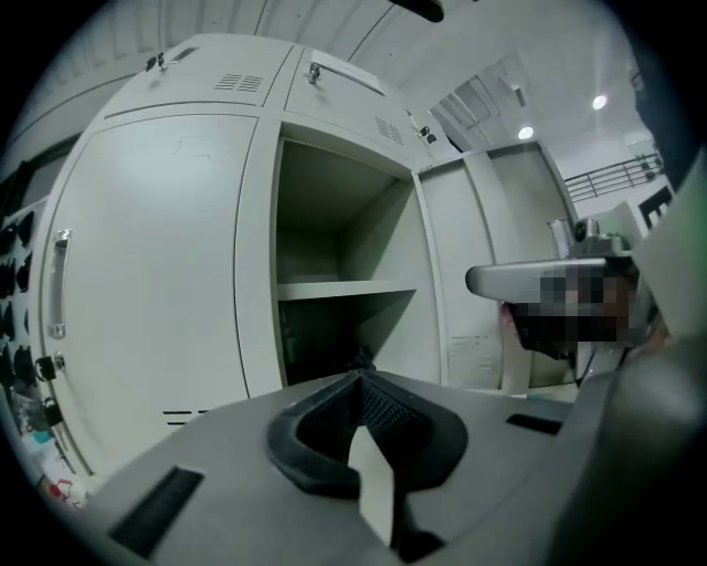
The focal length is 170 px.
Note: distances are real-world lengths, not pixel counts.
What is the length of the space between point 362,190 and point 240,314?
347 mm

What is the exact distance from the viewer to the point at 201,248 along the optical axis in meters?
0.10

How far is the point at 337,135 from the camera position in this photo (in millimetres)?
196

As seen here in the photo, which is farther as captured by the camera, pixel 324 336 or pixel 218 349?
pixel 324 336

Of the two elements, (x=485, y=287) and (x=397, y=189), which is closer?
(x=485, y=287)

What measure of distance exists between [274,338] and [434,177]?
0.36 metres

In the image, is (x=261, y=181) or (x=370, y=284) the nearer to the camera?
(x=261, y=181)

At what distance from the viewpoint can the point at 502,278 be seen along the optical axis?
0.10 m

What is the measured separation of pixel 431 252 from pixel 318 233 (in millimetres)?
434

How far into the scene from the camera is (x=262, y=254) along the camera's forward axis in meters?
0.13

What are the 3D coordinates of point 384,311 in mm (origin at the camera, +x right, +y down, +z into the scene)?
(72, 67, 402)

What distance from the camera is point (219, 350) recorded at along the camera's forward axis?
0.339 ft

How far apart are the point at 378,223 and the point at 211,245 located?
365 mm

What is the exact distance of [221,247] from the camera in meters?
0.11

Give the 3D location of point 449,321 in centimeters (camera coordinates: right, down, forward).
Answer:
(16.1, 6.5, 26.2)

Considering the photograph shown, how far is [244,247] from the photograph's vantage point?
0.408 feet

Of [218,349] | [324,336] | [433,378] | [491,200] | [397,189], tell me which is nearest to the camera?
[218,349]

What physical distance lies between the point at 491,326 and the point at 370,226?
0.36 metres

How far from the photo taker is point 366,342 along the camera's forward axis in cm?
48.3

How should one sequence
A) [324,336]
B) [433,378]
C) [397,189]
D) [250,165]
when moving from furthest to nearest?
[324,336] > [397,189] > [433,378] > [250,165]

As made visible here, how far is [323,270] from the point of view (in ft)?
1.92

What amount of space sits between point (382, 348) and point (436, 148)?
0.60 meters

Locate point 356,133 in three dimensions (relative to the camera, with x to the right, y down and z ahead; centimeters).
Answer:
(0.1, -24.6, 21.7)
